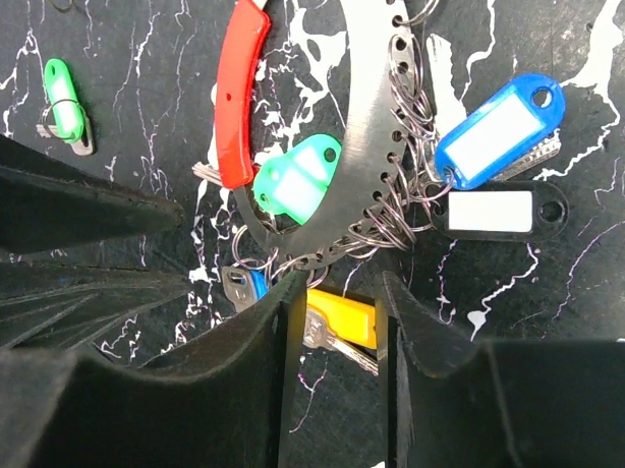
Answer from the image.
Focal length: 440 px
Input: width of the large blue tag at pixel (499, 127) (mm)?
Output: Approx. 22 millimeters
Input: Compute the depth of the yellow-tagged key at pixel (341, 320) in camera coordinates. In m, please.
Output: Approx. 0.200 meters
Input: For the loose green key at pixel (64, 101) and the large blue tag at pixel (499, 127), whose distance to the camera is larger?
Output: The loose green key
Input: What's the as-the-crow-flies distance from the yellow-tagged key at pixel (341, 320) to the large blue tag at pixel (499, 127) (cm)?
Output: Approx. 10.7 centimeters
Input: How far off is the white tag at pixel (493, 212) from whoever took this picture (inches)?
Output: Approx. 6.2 inches
